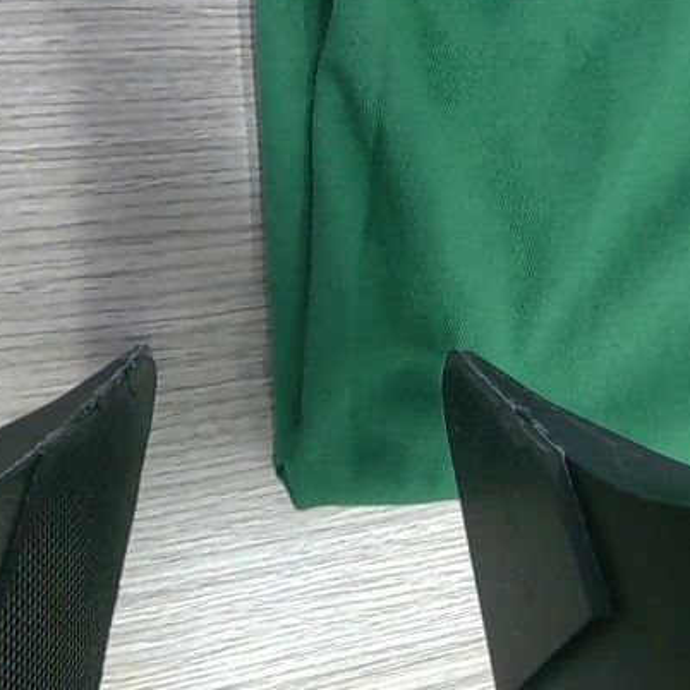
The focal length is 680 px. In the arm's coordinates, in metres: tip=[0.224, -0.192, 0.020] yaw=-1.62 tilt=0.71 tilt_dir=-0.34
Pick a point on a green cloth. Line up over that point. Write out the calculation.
Green cloth: pixel (563, 93)
Going straight down, the gripper lands at: (300, 359)
Error right in the image ≈ 0.062 m
Error up in the image ≈ 0.059 m
Image right, in the arm's axes = (cos(yaw), sin(yaw)) = (cos(-1.62), sin(-1.62)) = (-0.049, -0.999)
Image up, in the arm's axes = (-sin(yaw), cos(yaw)) = (0.999, -0.049)
Move = error right * image right + error up * image up = 0.062 * (-0.049, -0.999) + 0.059 * (0.999, -0.049) = (0.056, -0.065) m
Target = tip + move = (0.224, -0.192) + (0.056, -0.065) = (0.280, -0.257) m
Length of the move = sqrt(0.056^2 + (-0.065)^2) = 0.086 m
Lined up before moving (within 0.02 m)? 0.086 >= 0.02, so no
